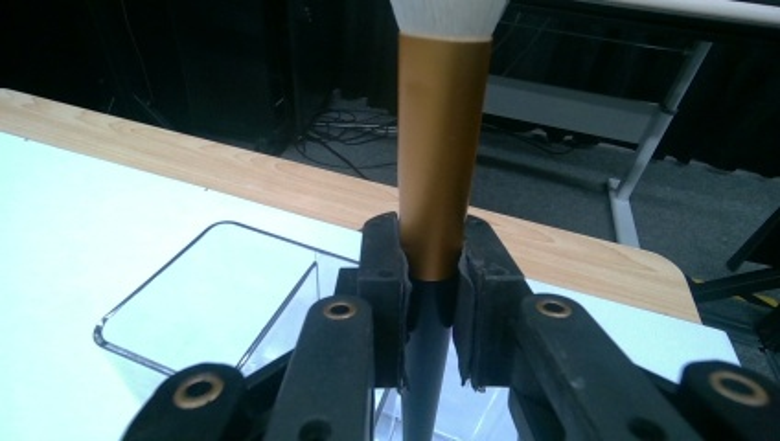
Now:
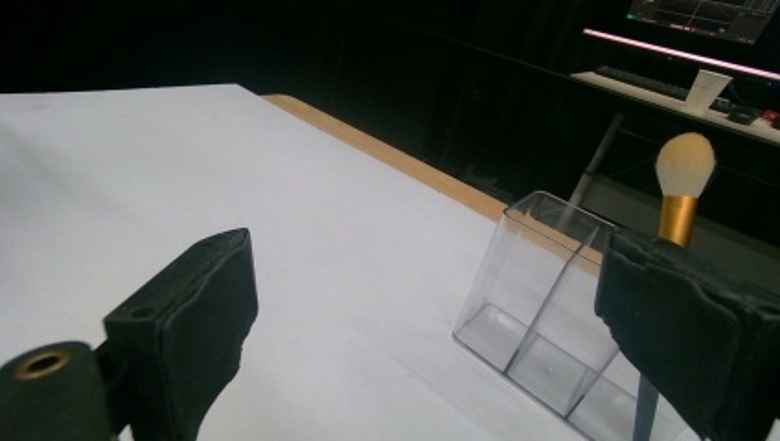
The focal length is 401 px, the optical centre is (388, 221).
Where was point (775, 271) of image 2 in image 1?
[624, 121]
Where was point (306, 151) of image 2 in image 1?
out of view
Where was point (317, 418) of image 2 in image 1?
out of view
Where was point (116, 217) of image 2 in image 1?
out of view
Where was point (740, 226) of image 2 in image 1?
[592, 86]
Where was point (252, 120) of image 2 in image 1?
out of view
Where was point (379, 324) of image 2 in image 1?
out of view
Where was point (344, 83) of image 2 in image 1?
[145, 36]
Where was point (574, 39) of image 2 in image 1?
out of view
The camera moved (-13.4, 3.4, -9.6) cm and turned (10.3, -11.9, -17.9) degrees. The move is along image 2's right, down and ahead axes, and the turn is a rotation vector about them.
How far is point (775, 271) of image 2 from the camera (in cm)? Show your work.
Match in image 1: (624, 121)
Lens distortion: small
Without the rotation = (624, 121) rotated by (-10.3, 11.9, 17.9) degrees = (761, 286)
Shift in y = 286 − 271 = 15 px
Pixels from centre = 286 − 221 = 65 px
Depth = (focal length × move down − pixels from centre × move ahead) ÷ shift = (401 × 3.4 − 65 × (-9.6)) ÷ 15 = (1363.4 − (-624)) ÷ 15 = 1987.4 ÷ 15 = 132.5 cm
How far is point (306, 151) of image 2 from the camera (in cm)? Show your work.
Match in image 1: out of view, so can't triangulate
Depth ≈ 48.0 cm
